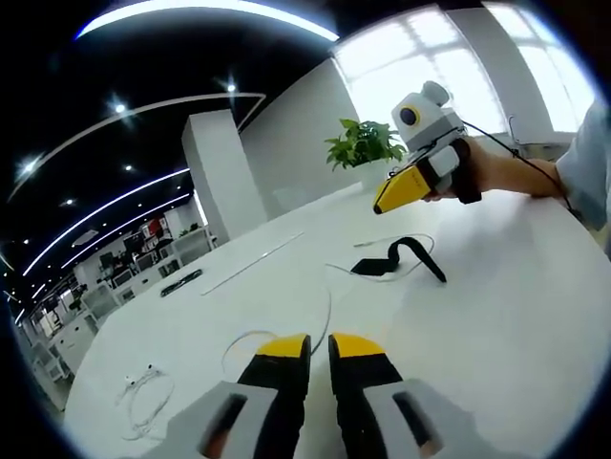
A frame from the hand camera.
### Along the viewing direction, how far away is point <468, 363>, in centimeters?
around 6 cm

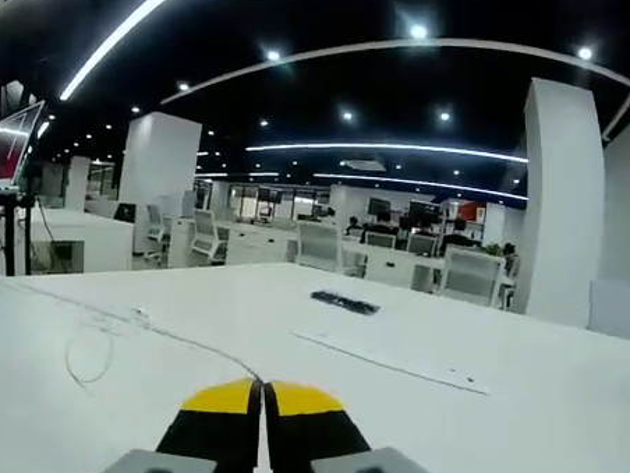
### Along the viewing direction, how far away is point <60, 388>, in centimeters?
around 16 cm

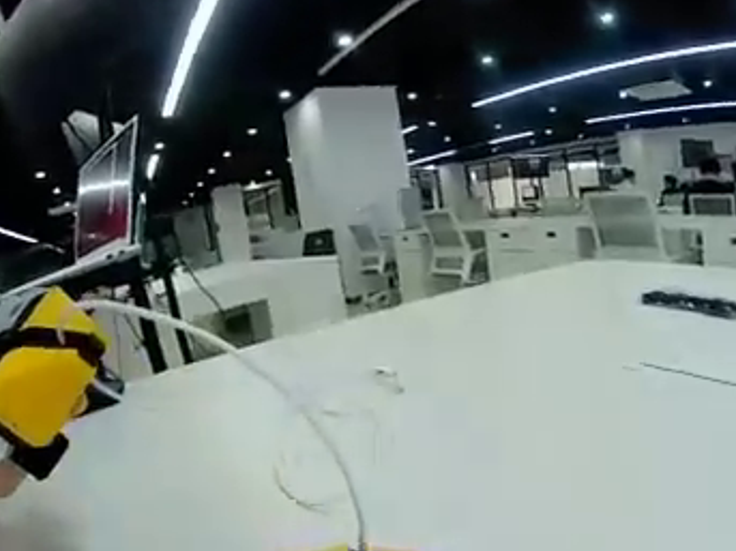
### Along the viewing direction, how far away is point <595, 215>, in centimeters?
around 237 cm

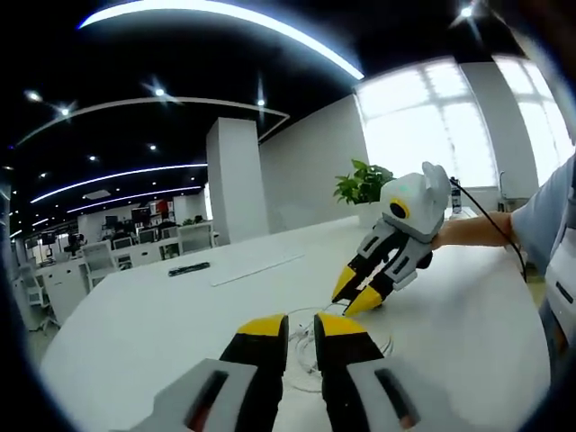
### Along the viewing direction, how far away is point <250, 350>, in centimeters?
around 7 cm

